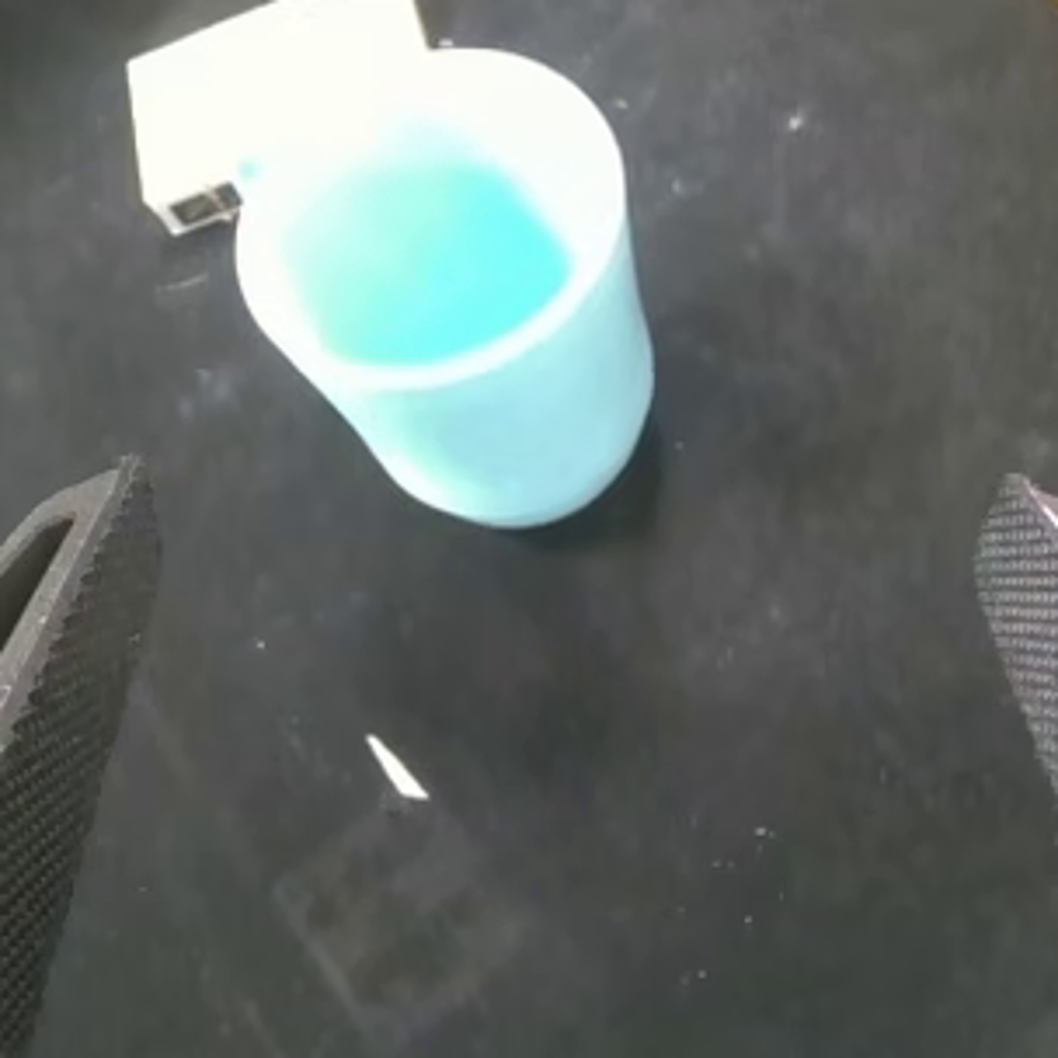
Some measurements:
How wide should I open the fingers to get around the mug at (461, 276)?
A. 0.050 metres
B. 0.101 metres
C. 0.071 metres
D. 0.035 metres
B.
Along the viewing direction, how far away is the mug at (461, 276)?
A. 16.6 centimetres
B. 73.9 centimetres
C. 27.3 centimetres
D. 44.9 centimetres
C.
